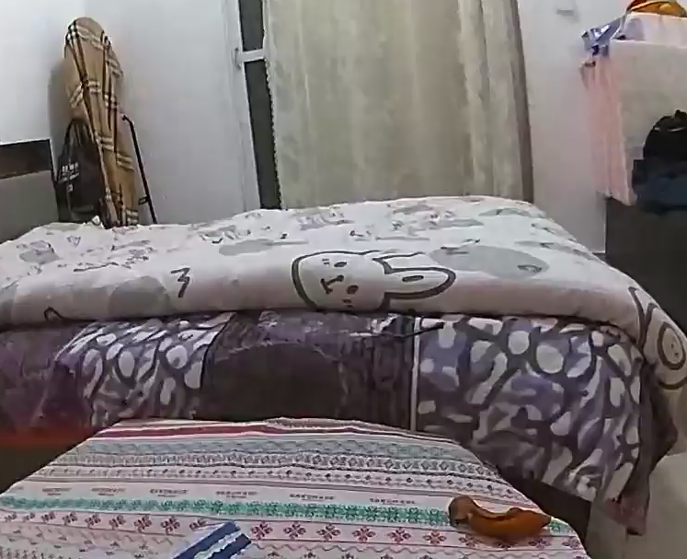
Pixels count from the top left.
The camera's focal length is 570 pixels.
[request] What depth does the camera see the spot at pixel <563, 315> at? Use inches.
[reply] approximately 25.8 in
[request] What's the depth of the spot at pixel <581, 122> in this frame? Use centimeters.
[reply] approximately 243.0 cm
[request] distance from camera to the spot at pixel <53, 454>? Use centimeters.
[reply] approximately 77.9 cm
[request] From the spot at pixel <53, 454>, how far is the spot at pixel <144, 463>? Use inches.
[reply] approximately 12.8 in
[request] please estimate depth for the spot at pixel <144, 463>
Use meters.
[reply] approximately 0.570 m
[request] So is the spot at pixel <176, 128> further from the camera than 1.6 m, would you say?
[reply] yes
